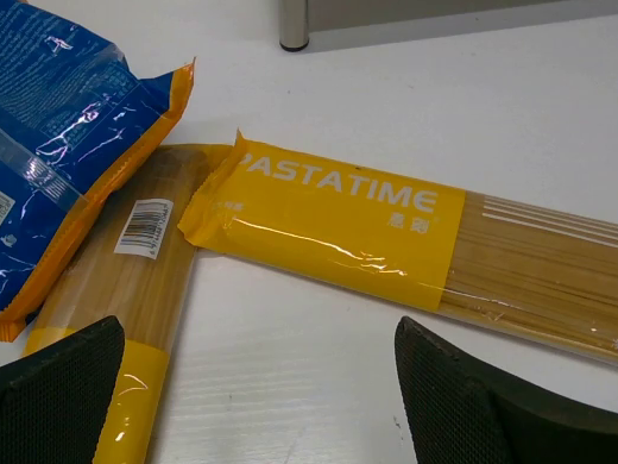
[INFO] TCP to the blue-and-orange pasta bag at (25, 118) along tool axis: 14.5 centimeters
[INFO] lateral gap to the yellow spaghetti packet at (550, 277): 14.7 centimeters to the right
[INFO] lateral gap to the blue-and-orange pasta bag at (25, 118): 13.4 centimeters to the left
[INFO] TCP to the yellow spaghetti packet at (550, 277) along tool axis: 6.7 centimeters
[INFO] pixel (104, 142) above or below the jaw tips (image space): above
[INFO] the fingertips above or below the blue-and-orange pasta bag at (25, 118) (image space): below
